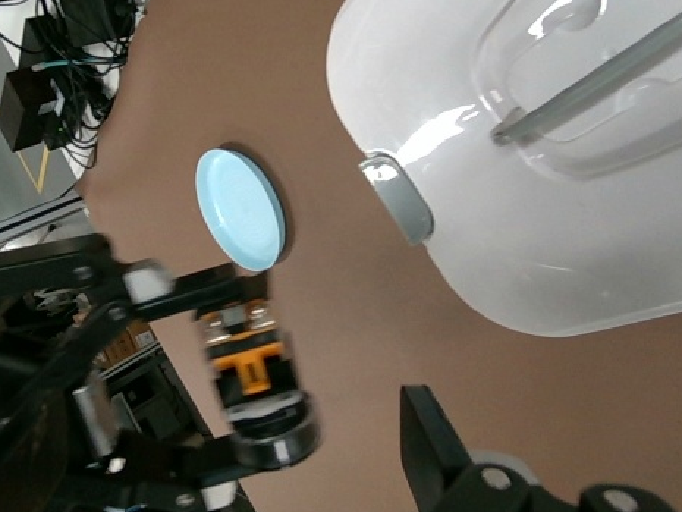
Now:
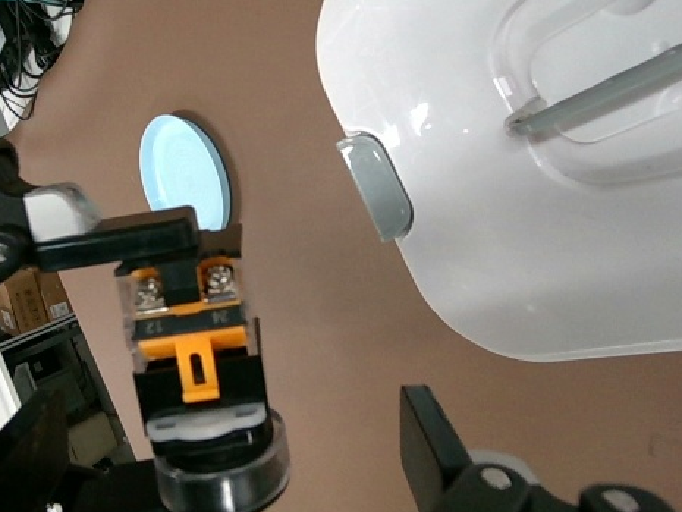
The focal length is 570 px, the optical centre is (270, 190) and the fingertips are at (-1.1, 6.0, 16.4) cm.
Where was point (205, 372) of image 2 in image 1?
[256, 374]
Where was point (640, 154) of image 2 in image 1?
[612, 146]
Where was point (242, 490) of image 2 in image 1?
[292, 446]
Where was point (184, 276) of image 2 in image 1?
[235, 315]
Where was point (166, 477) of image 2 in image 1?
[240, 444]
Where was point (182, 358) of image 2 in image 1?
[241, 367]
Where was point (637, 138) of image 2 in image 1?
[607, 132]
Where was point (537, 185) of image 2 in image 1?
[532, 182]
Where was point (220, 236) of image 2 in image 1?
[256, 283]
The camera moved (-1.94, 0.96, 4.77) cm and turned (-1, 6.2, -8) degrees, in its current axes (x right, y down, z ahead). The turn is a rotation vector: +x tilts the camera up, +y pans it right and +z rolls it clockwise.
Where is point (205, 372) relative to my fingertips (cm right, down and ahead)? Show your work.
In image 1: (256, 374)
Lens distortion: small
Corrected for the turn = (256, 374) rotated by (1, -6.2, 8) degrees = (169, 357)
Parallax in x = 169 − 205 = -36 px
Pixels from centre = 169 − 270 = -101 px
Depth = (focal length × move right − pixels from centre × move ahead) ÷ parallax = (570 × (-1.94) − (-101) × 4.77) ÷ (-36) = (-1105.8 − (-481.77)) ÷ (-36) = -624.03 ÷ (-36) = 17.3 cm
Right of the camera = (x − centre x) × depth ÷ focal length = (205 − 270) × 17.3 ÷ 570 = -2.0 cm
Down from the camera = (y − centre y) × depth ÷ focal length = (372 − 190) × 17.3 ÷ 570 = 5.5 cm
Offset = (right, down, depth) − fingertips = (-2.0, 5.5, 17.3) − (-1.1, 6.0, 16.4) = (-0.9, -0.5, 0.9) cm
Is that point where the fingertips would close? maybe
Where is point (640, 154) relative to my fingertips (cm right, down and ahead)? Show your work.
In image 1: (612, 146)
Lens distortion: small
Corrected for the turn = (612, 146) rotated by (1, -6.2, 8) degrees = (537, 180)
Parallax in x = 537 − 640 = -103 px
Pixels from centre = 537 − 270 = 267 px
Depth = (focal length × move right − pixels from centre × move ahead) ÷ parallax = (570 × (-1.94) − 267 × 4.77) ÷ (-103) = (-1105.8 − 1273.59) ÷ (-103) = -2379.39 ÷ (-103) = 23.1 cm
Right of the camera ≈ 15.2 cm
Down from the camera ≈ -1.5 cm
Offset = (right, down, depth) − fingertips = (15.2, -1.5, 23.1) − (-1.1, 6.0, 16.4) = (16.3, -7.5, 6.7) cm
Is that point where the fingertips would close? no
